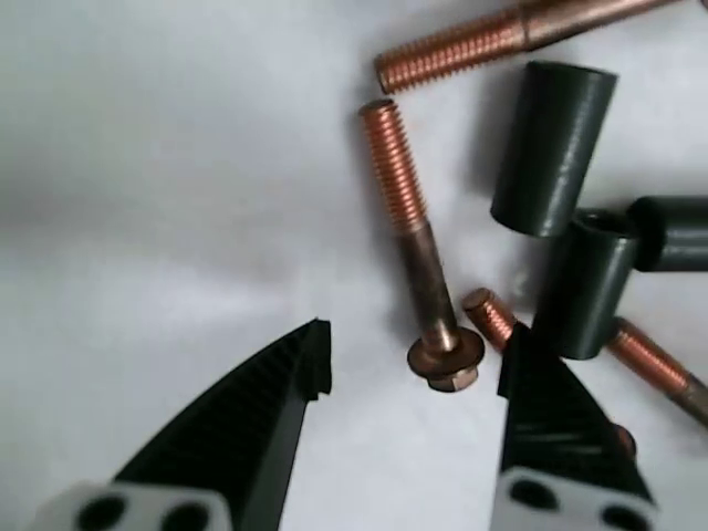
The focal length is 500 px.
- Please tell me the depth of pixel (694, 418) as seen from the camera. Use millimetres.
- 146 mm
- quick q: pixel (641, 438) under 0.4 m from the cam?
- Yes
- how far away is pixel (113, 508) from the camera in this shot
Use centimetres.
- 7.2 cm
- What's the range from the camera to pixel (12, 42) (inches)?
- 4.3 in
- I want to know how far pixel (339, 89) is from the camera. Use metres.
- 0.115 m
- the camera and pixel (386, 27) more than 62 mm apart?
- Yes
